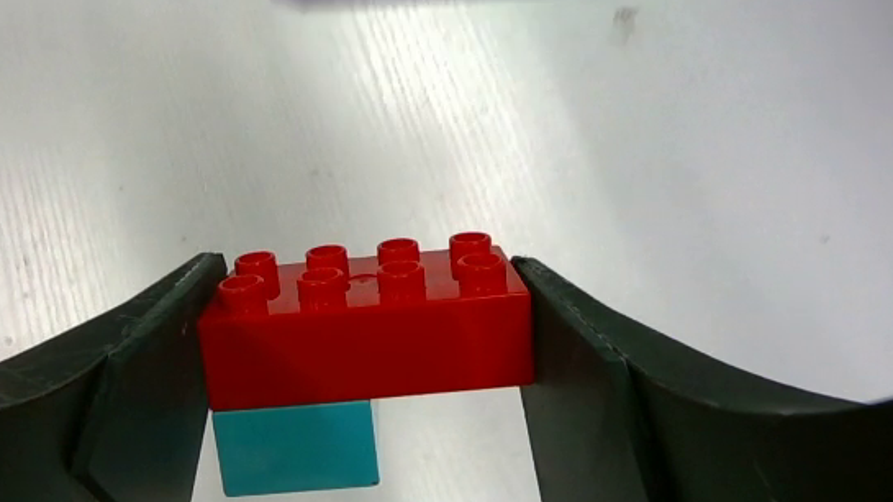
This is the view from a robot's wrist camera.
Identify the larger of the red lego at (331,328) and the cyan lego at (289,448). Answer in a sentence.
Comparing the real dimensions of the red lego at (331,328) and the cyan lego at (289,448), the bigger is the red lego.
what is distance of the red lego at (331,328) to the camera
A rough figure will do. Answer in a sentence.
The picture puts the red lego at (331,328) at a depth of 12 centimetres.
